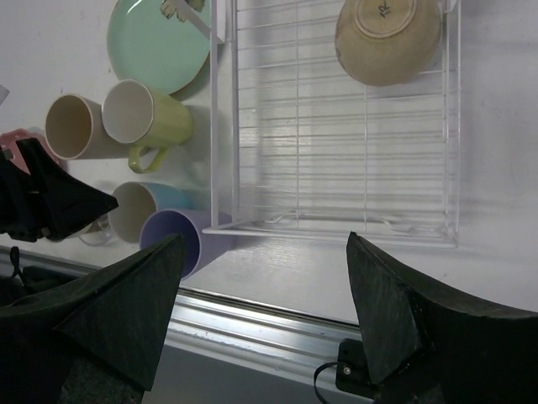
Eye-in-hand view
Prompt: If this image were mirrored left-to-right, would the smooth blue cup at (140, 199) then be to the right or left of the tan cup at (385, 38)?
Response: right

Prompt: Of the two ends of the x-interval covering the tan cup at (385, 38) and the lavender cup at (204, 248), which, left or right, is set by the lavender cup at (204, 248)?
Response: left

Prompt: If the image were rotated 180 degrees, which side would the smooth blue cup at (140, 199) be on, right or left?
Response: right

